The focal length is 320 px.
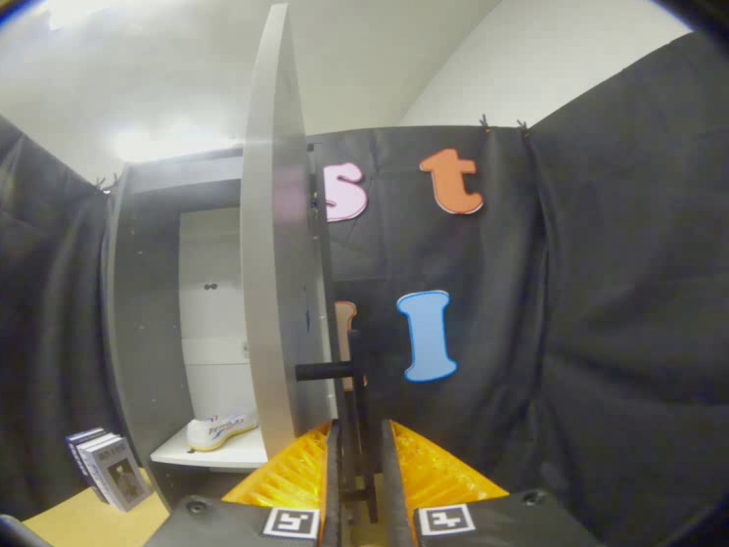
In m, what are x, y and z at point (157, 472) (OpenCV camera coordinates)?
(-0.394, 0.419, 0.390)

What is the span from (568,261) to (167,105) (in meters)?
2.744

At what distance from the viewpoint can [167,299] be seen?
0.649m

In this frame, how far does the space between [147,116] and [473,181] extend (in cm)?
248.1

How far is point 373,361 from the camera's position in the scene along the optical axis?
38.46 inches

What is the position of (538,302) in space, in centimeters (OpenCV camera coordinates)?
(58.5, 10.4, 96.2)

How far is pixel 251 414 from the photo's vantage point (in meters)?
0.620

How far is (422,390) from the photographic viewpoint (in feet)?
3.137

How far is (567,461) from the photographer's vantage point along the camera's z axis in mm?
736

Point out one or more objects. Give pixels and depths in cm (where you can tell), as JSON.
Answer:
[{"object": "tall grey cabinet door", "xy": [271, 252]}, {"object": "grey shoe cabinet", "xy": [143, 322], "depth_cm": 51.6}]

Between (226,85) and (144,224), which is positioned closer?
(144,224)

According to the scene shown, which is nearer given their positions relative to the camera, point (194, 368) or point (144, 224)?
point (144, 224)

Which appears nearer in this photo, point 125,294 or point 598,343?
point 125,294

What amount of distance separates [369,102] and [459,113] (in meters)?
0.989

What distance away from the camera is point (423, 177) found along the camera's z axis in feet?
3.458

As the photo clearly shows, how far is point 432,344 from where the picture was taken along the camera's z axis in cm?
97.0

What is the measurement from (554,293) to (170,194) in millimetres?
1134

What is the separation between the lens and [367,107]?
92.73 inches
